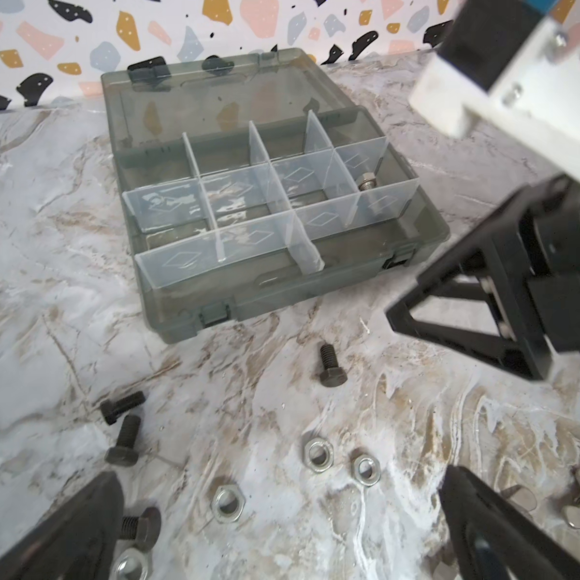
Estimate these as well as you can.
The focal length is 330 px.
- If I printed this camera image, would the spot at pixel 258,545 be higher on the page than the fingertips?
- no
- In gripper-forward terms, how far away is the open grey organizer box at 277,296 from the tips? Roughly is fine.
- about 200 mm
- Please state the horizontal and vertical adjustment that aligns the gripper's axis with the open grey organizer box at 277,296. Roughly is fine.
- left 6 mm; down 40 mm
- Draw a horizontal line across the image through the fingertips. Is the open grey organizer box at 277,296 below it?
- no
